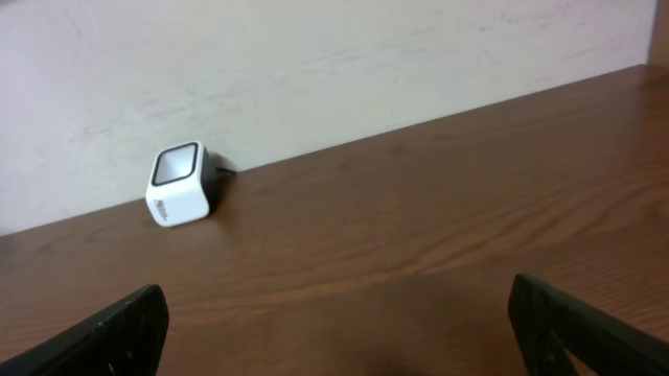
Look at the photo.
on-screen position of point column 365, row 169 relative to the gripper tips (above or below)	Above.
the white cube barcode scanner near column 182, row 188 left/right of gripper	Left.
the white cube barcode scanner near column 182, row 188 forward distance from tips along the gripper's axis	36.2 centimeters.
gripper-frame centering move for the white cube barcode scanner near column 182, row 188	21.4 centimeters to the left, 13.1 centimeters down.
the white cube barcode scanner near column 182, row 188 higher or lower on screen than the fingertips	Higher.
